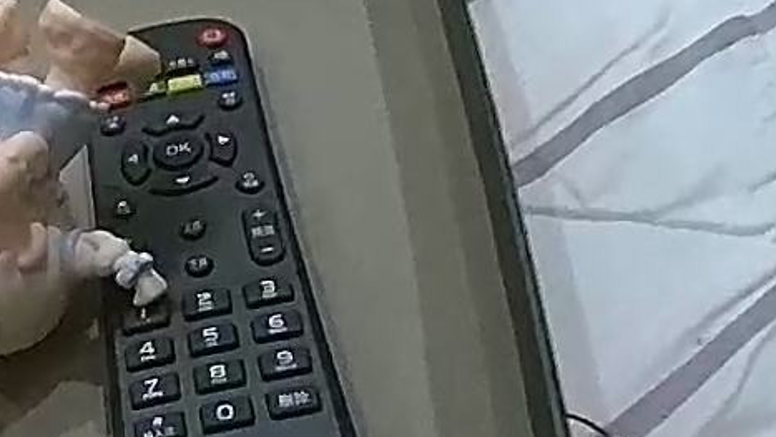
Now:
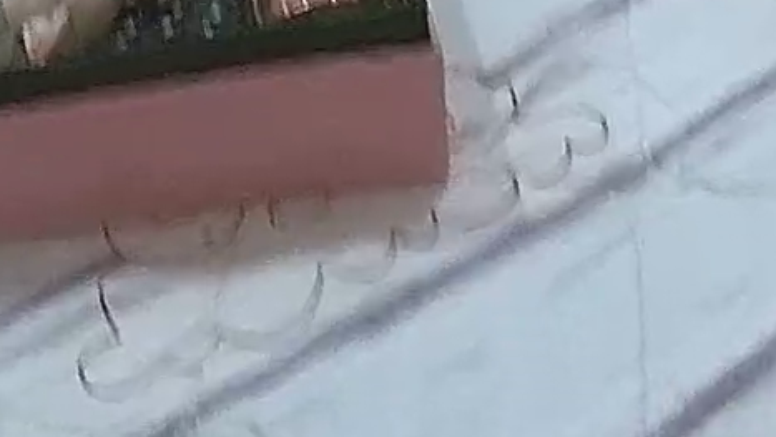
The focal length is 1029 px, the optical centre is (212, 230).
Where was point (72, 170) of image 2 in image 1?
out of view
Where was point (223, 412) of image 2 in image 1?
out of view
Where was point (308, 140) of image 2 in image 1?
out of view
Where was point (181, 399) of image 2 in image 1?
out of view
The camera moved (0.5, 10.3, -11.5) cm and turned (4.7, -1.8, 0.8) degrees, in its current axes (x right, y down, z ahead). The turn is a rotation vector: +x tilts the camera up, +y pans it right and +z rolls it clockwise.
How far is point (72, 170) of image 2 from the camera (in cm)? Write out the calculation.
Same point in image 1: out of view, so can't triangulate
Depth: about 28.0 cm
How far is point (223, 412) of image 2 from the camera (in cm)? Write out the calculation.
Same point in image 1: out of view, so can't triangulate
Depth: about 24.2 cm
